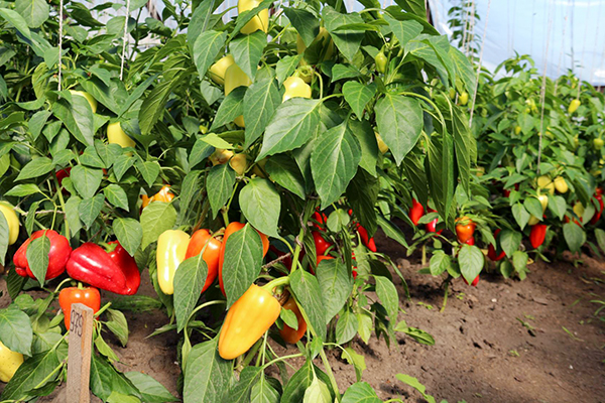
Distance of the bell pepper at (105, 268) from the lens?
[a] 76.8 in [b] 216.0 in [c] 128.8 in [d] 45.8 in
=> [d]
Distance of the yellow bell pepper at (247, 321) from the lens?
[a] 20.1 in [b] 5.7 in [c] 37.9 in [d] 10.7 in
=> [c]
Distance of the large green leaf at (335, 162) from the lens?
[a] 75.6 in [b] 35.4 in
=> [b]
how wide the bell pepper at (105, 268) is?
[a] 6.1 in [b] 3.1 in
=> [b]
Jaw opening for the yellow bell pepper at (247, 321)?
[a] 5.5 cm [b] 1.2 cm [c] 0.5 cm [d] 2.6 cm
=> [a]
